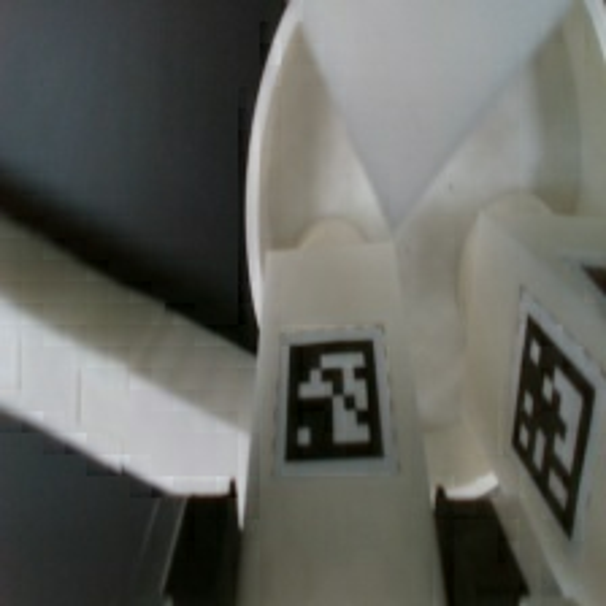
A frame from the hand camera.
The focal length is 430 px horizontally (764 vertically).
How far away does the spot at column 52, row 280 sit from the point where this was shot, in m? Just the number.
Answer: 0.153
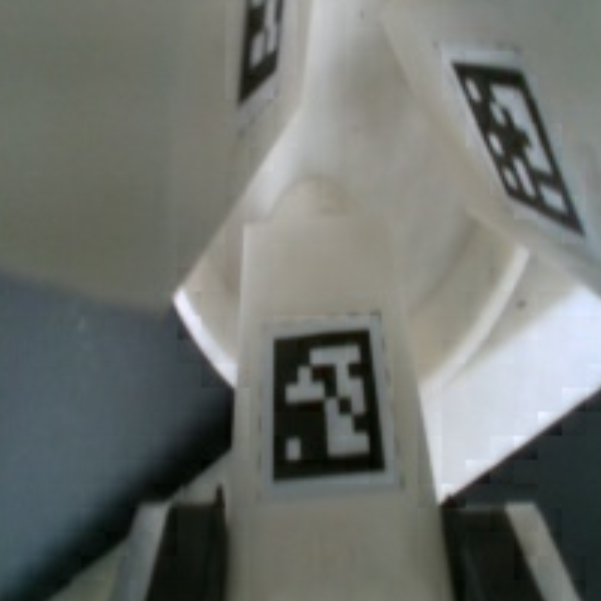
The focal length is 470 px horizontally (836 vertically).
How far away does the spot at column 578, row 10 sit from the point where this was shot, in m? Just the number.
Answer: 0.070
